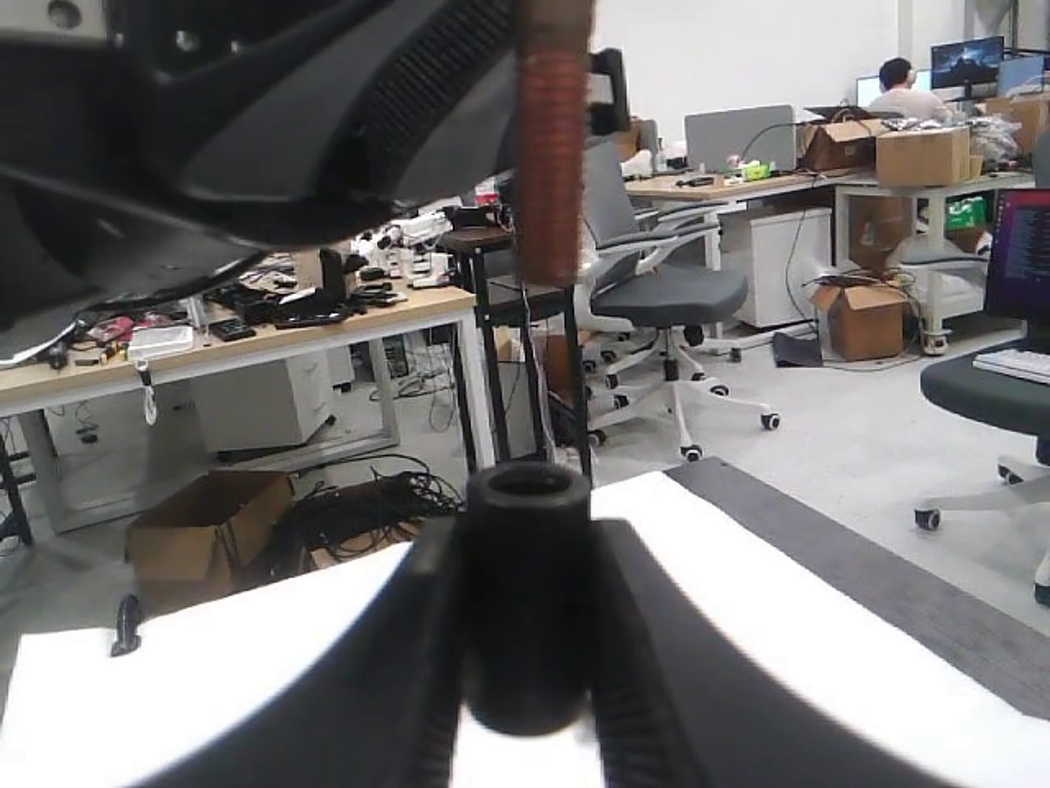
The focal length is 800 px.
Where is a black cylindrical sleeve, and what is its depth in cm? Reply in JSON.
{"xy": [527, 614], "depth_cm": 10.7}
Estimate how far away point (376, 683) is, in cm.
7.5
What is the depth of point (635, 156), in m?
4.115
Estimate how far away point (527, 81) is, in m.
0.103
